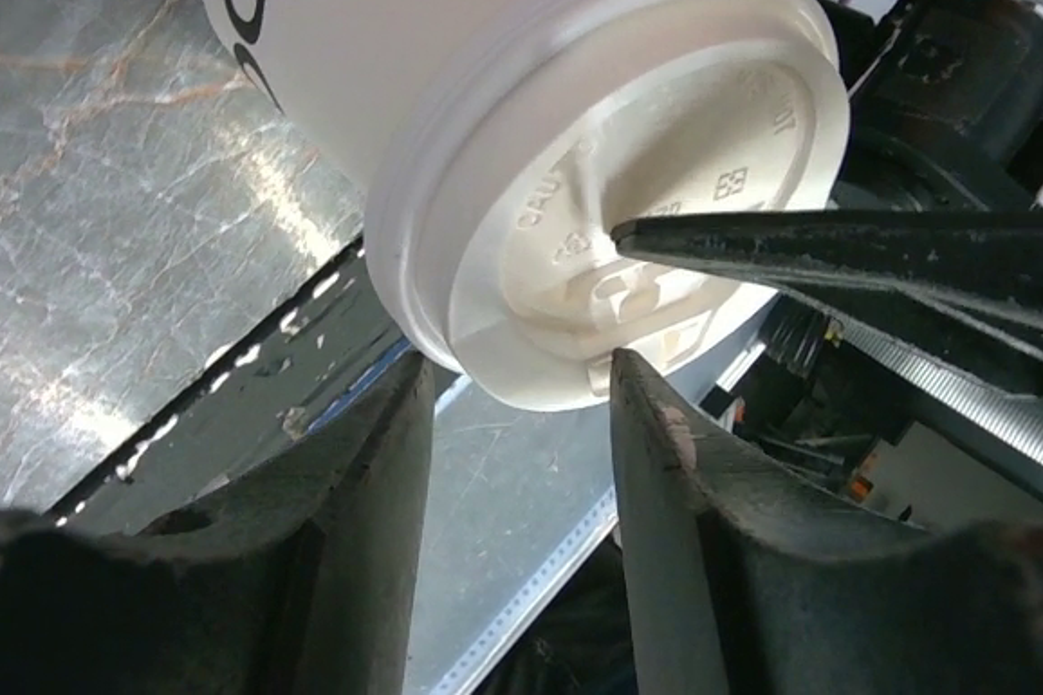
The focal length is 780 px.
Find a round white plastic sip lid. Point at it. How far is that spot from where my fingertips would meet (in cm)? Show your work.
Where the fingertips would meet: at (518, 362), depth ≈ 14.9 cm
Round white plastic sip lid: at (677, 116), depth ≈ 11.7 cm
Ahead = object depth - fingertip depth = 11.7 - 14.9 = -3.2 cm
Right of the fingertips ≈ 2.4 cm
Down from the fingertips ≈ -4.1 cm
Straight-line distance = √(ahead² + right² + down²) = √((-3.2)² + 2.4² + (-4.1)²) = 5.7 cm
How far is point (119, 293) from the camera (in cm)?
20.7
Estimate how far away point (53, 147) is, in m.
0.172
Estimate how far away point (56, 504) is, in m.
0.230
